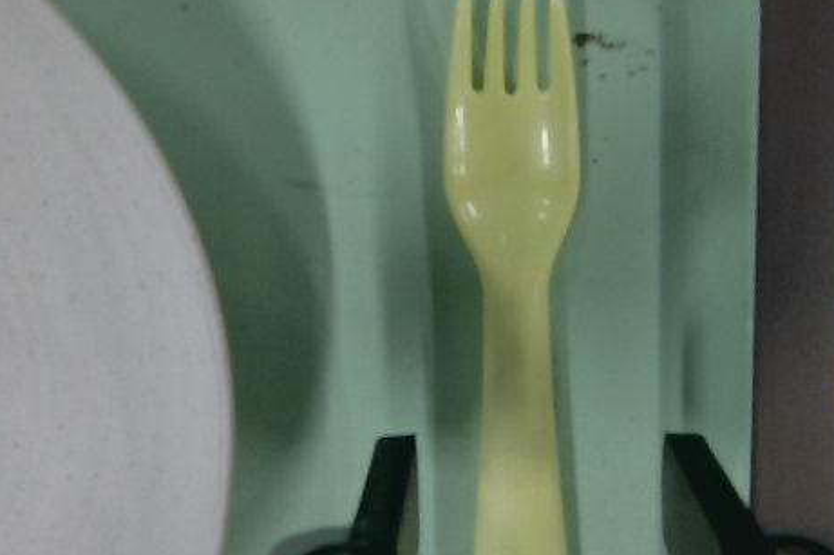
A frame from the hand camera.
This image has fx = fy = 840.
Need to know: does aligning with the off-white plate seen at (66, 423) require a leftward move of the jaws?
Yes
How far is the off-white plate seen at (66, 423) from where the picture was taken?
Approx. 158 mm
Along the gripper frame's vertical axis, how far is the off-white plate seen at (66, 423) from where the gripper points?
Up by 13 mm
